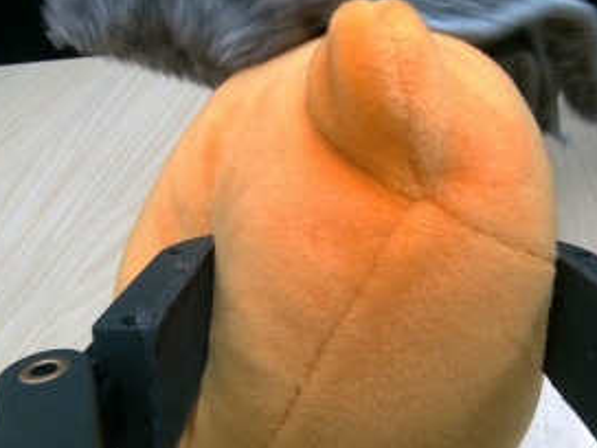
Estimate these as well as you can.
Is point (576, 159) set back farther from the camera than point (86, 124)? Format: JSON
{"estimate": false}
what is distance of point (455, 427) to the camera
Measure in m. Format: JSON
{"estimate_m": 0.075}
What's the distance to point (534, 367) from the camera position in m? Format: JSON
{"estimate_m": 0.081}
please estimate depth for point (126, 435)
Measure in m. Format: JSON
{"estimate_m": 0.068}
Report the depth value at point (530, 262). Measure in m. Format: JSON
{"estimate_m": 0.074}
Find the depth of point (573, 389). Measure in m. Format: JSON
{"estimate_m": 0.078}
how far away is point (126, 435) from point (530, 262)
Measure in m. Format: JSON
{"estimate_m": 0.066}
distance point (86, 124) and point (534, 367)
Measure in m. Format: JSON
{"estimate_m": 0.377}
